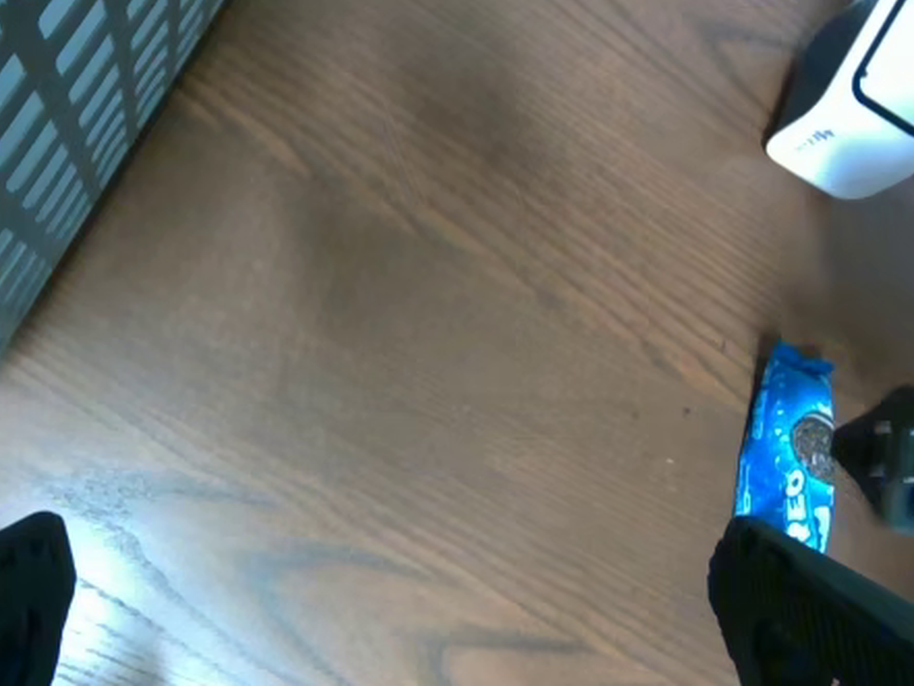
Q1. Suppose you drive the end effector forward by 16 cm. Would you still come up short of the blue packet at column 786, row 465?
A1. yes

Q2. What lateral correction lines the TCP up with the blue packet at column 786, row 465? Measure in cm.
A2. 25.5 right

